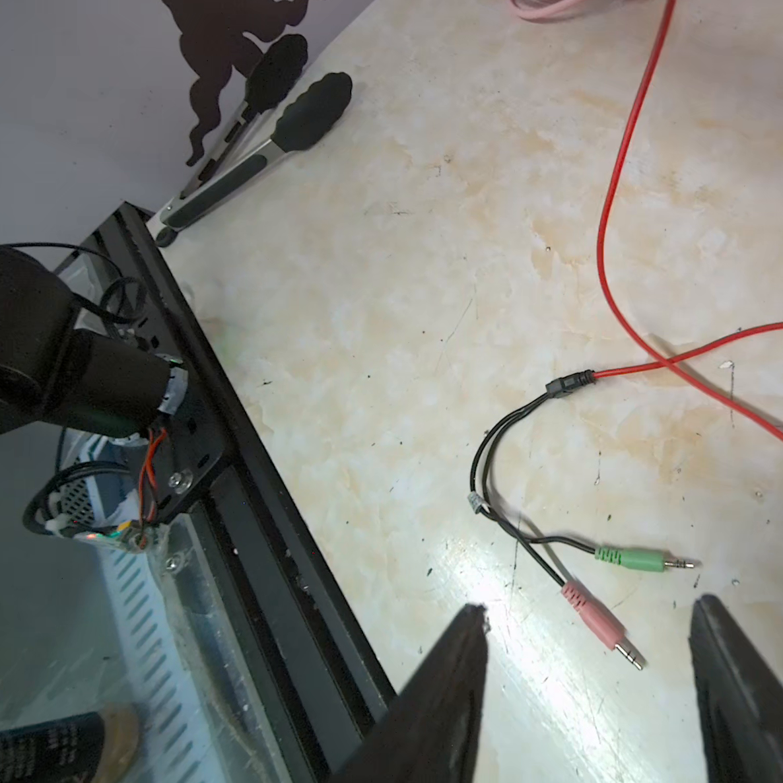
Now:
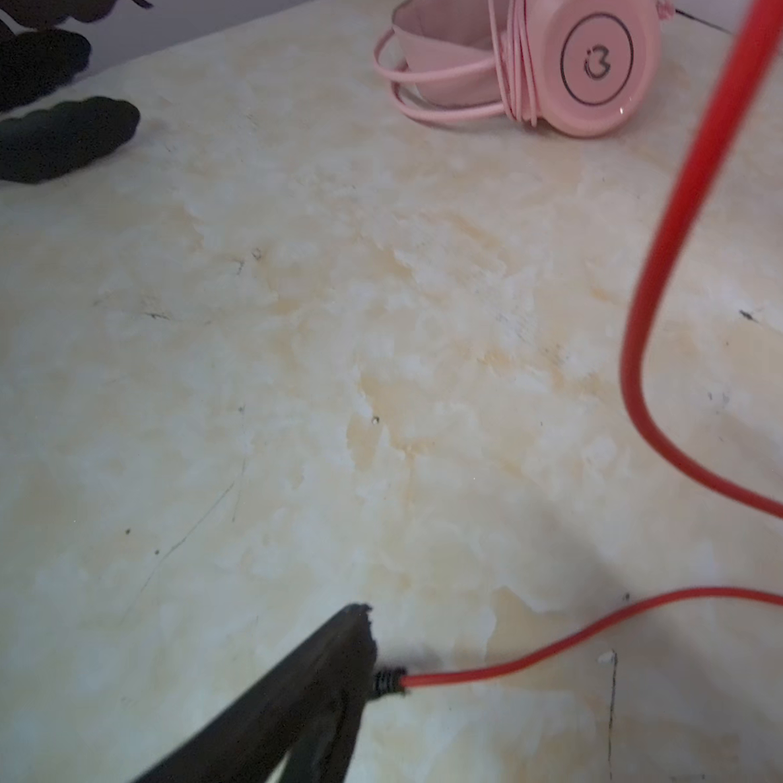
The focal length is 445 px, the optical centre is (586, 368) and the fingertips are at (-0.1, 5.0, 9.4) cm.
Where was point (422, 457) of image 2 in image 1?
[583, 266]
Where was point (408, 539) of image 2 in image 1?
[583, 314]
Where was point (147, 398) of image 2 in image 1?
[410, 261]
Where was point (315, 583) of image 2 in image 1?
[531, 345]
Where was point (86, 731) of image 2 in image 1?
[434, 421]
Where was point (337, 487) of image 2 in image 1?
[533, 292]
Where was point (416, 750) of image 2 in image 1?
[608, 420]
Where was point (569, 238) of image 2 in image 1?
[673, 83]
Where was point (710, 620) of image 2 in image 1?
out of view
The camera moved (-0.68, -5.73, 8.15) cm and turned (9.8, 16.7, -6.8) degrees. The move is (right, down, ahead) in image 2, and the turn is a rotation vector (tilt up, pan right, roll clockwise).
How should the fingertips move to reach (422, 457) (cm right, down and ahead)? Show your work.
Match in image 1: (583, 266)
Lens distortion: small, but non-square pixels can throw off triangulation
Depth by eye ≈ 20.7 cm
Right of the camera ≈ -7.6 cm
Down from the camera ≈ 3.9 cm
From the fingertips = (right, down, depth) - fingertips = (-7.6, 3.9, 20.7) - (-0.1, 5.0, 9.4) = (-7.5, -1.1, 11.3) cm
Between the fingers? no
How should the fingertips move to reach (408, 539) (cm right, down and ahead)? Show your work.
Match in image 1: (583, 314)
Lens distortion: small, but non-square pixels can throw off triangulation
Depth by eye ≈ 18.9 cm
Right of the camera ≈ -7.6 cm
Down from the camera ≈ 6.8 cm
From the fingertips = (right, down, depth) - fingertips = (-7.6, 6.8, 18.9) - (-0.1, 5.0, 9.4) = (-7.5, 1.8, 9.5) cm
Between the fingers? no
